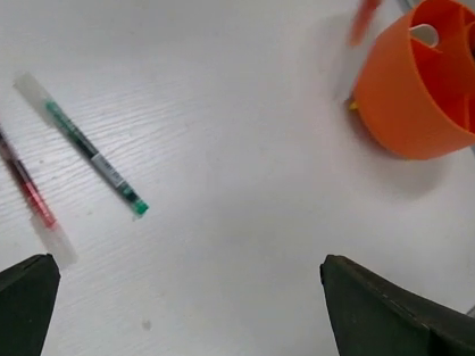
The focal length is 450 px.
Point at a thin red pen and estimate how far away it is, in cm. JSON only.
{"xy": [23, 180], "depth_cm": 32.1}
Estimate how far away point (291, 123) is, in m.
0.443
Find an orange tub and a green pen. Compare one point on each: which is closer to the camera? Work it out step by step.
Orange tub: at (426, 100), depth ≈ 39.3 cm
Green pen: at (30, 89), depth ≈ 34.2 cm
Compare the depths: 34.2 < 39.3
Answer: green pen
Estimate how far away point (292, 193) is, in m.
0.424
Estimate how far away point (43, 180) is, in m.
0.332
